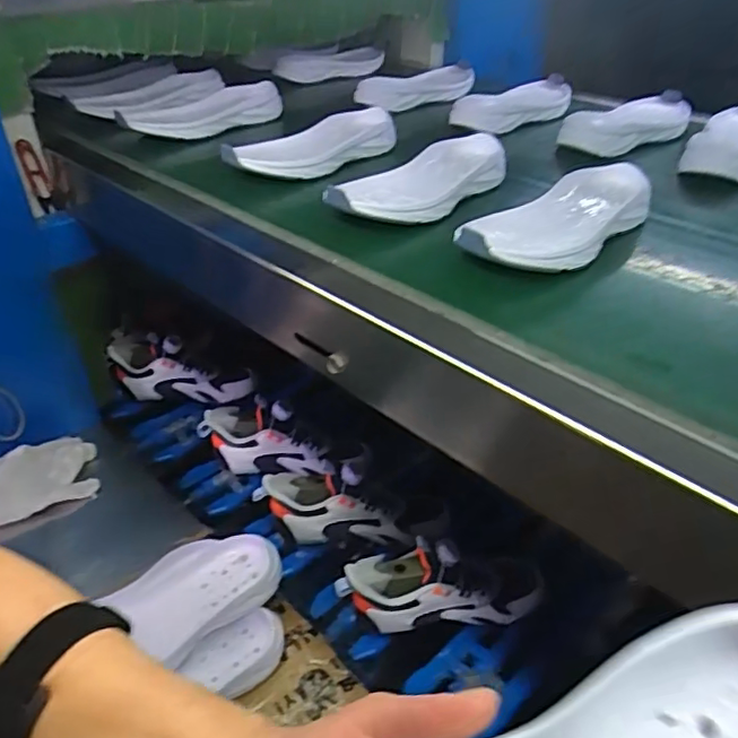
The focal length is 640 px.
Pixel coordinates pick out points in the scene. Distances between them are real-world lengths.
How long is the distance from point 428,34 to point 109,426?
2.774 feet

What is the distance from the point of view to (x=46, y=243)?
80.3cm

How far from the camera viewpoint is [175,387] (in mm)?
981

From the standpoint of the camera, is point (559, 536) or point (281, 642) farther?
point (559, 536)

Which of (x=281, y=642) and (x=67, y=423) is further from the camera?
(x=67, y=423)

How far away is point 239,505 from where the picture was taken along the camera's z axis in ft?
2.768

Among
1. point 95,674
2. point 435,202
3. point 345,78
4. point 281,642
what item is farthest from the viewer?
point 345,78

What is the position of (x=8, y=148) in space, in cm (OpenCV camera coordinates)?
(-41.5, -25.4, 73.6)

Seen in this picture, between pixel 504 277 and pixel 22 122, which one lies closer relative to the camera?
pixel 504 277

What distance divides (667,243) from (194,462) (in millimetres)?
658

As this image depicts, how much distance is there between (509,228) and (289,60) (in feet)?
2.092

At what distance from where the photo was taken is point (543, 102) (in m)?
0.842

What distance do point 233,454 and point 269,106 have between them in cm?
46.4

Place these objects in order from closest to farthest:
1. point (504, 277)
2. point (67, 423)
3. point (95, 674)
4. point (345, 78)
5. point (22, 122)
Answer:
point (95, 674) < point (504, 277) < point (22, 122) < point (67, 423) < point (345, 78)

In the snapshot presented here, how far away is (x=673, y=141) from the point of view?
75.8 cm

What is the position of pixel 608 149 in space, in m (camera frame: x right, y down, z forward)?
(0.272, -0.248, 0.718)

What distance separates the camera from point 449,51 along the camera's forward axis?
115.5cm

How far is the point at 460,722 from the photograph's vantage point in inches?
9.25

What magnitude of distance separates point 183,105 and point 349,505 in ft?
1.870

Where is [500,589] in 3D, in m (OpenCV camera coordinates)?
(0.141, 0.237, 0.686)

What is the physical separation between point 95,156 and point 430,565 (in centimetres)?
59.8

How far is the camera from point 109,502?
2.695 ft

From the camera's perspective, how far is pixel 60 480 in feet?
2.628
